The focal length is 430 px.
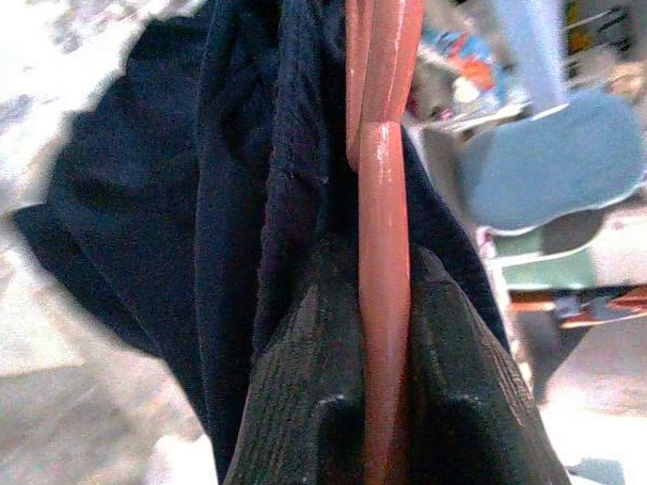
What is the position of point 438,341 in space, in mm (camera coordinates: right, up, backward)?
(16, -14, -62)

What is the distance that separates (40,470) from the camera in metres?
0.70

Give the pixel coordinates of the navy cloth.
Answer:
(179, 172)

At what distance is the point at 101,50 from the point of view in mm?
851

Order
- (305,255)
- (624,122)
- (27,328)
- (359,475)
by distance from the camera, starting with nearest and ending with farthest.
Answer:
(359,475)
(305,255)
(27,328)
(624,122)

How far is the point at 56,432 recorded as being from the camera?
2.377ft

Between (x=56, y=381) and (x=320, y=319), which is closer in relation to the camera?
(x=320, y=319)

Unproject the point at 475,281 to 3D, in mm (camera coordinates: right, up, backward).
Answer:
(36, -9, -103)

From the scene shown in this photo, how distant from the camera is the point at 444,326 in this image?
6.4 centimetres

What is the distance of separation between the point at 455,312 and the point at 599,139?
124.9 centimetres

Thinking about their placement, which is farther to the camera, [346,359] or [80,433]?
[80,433]

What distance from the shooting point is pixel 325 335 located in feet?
0.20

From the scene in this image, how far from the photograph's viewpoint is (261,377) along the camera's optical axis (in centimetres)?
6.0

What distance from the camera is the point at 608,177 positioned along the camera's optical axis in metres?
1.09

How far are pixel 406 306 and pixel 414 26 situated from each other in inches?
2.00

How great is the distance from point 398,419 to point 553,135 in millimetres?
1225

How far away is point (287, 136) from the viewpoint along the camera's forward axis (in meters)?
0.10

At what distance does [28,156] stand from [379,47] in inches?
32.91
